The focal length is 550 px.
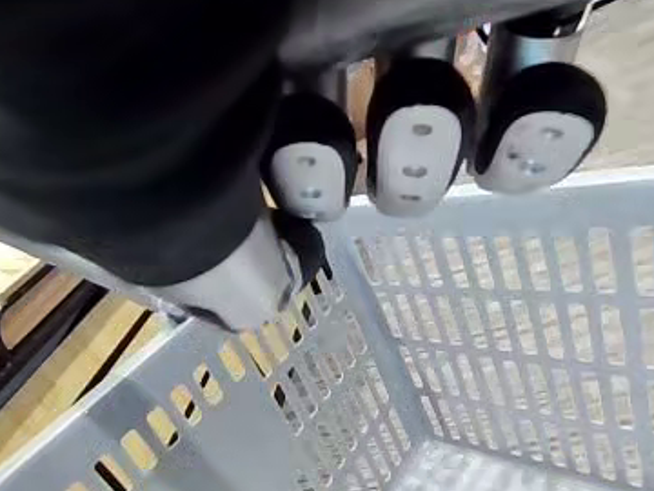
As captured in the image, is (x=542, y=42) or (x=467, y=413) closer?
(x=542, y=42)

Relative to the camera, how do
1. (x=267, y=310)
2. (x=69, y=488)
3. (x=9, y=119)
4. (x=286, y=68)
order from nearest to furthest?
(x=9, y=119) → (x=286, y=68) → (x=267, y=310) → (x=69, y=488)

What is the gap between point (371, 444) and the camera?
347mm

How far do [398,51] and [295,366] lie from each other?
0.784 feet

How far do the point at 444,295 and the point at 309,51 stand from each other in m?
0.26

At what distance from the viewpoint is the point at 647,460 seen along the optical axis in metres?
0.28

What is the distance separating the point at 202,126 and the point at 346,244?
255 mm

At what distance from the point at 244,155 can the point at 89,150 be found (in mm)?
21

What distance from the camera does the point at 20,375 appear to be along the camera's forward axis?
2.286ft

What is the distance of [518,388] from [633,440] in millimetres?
59

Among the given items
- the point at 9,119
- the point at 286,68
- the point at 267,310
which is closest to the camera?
the point at 9,119

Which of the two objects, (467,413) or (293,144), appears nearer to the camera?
(293,144)

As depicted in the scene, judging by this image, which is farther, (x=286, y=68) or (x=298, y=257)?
(x=298, y=257)

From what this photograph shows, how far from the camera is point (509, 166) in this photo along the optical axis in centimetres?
10.2

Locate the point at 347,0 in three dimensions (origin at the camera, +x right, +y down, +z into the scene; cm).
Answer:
(0.3, -3.0, 6.6)

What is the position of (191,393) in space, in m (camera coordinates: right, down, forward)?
(-0.062, 0.068, 0.251)

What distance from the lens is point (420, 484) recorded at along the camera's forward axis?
35.4cm

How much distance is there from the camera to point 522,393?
318 millimetres

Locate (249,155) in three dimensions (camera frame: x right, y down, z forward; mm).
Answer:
(-11, -13, 75)

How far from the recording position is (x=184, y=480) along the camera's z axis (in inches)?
9.80

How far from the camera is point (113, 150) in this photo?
0.196 feet

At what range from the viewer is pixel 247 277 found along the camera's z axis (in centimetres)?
9.1

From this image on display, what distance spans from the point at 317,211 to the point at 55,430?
183mm
